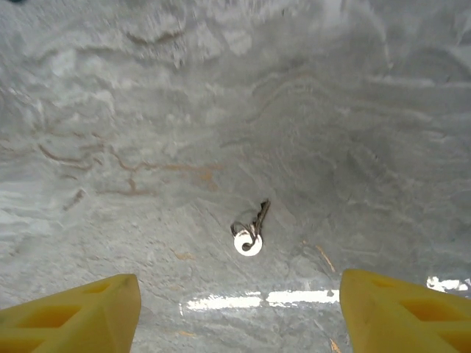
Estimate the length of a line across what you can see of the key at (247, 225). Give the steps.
Physical size ≈ 1.6 cm
Edges: (232, 222), (261, 228)
Size in the image = √((261 − 232)² + (228 − 222)²) = 30 px
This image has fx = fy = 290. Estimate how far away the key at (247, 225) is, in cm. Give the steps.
Distance from the camera = focal length × physical size ÷ size in the image = 290 × 1.6 ÷ 30 = 15.5 cm
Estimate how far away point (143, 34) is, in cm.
16.4
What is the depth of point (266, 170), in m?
0.143
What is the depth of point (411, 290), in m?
0.075
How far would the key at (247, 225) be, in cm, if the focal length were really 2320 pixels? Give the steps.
Distance from the camera = focal length × physical size ÷ size in the image = 2320 × 1.6 ÷ 30 = 123.7 cm
